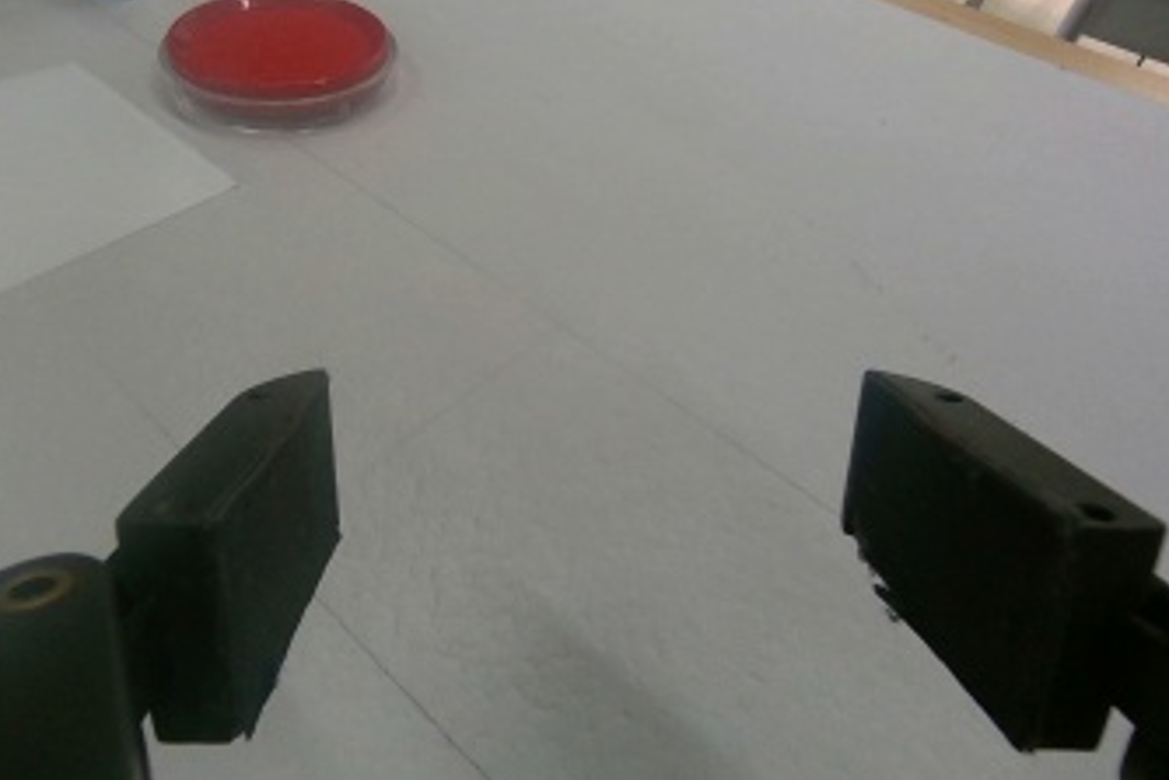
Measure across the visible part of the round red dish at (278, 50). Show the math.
True size ≈ 7.5 cm
Edges: (162, 55), (393, 55)
Apparent size = 393 − 162 = 231 px
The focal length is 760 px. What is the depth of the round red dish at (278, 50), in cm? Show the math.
Distance from the camera = focal length × true size ÷ apparent size = 760 × 7.5 ÷ 231 = 24.7 cm
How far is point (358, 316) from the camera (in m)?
0.197
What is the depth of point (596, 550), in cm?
15.8
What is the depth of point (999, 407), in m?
0.196
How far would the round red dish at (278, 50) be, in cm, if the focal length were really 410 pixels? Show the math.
Distance from the camera = focal length × true size ÷ apparent size = 410 × 7.5 ÷ 231 = 13.3 cm
